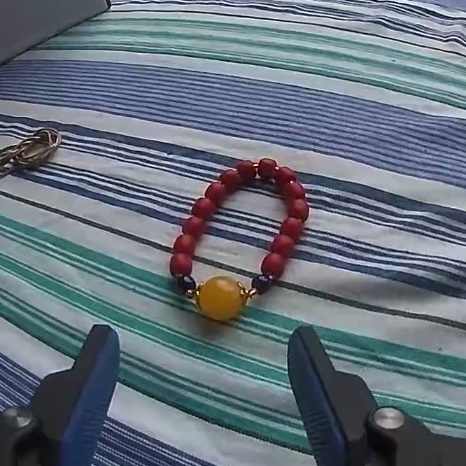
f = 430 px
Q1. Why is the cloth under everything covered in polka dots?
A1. It isn't polka-dotted; the cloth has stripes in white, blue, green and dark tones.

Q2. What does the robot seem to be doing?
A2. The open gripper seems to be approaching the beaded bracelet, perhaps to pick it up from the cloth.

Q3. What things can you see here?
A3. There's a beaded bracelet, a coiled gold-brown cord or chain, the corner of a grey object, a striped cloth, and two gripper fingers.

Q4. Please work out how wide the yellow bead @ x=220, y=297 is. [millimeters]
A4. 18mm

